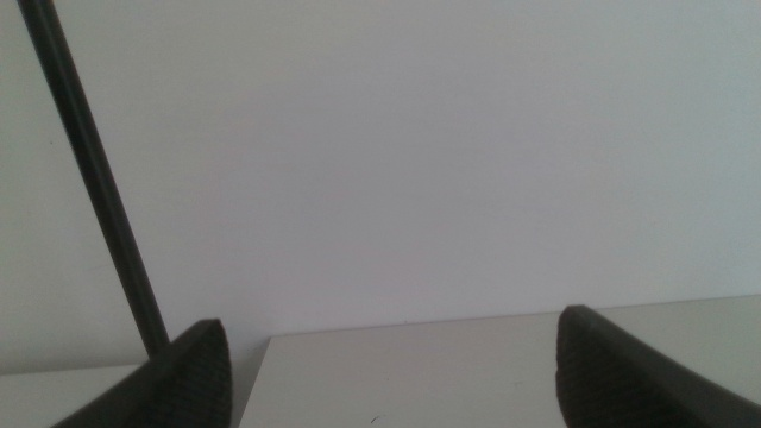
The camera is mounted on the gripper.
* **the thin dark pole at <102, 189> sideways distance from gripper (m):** left 0.210
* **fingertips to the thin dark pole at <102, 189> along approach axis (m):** 0.284
